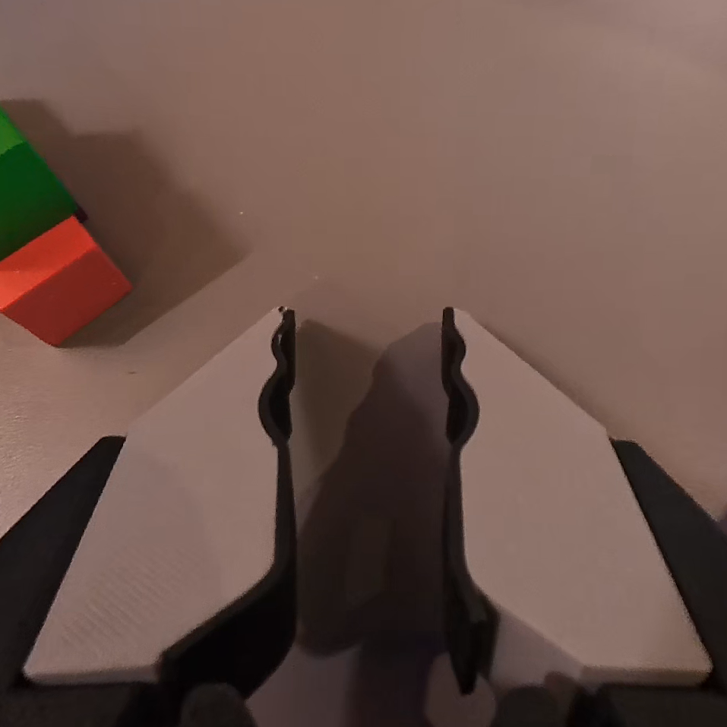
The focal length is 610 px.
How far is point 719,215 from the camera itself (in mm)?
172

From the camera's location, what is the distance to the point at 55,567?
2.87 inches

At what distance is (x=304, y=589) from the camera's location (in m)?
0.142

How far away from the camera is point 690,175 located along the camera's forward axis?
0.176m

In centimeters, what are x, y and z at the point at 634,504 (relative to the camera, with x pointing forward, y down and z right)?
(8.2, 1.9, 3.7)

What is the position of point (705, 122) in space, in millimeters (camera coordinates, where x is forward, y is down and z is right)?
(181, -71, 102)

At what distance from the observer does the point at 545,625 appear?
66mm

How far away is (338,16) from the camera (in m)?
0.190

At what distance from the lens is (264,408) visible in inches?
3.97

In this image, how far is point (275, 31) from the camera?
188 millimetres

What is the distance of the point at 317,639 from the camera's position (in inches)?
5.47

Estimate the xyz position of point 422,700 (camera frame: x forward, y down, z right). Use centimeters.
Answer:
(13.6, 7.6, 1.4)
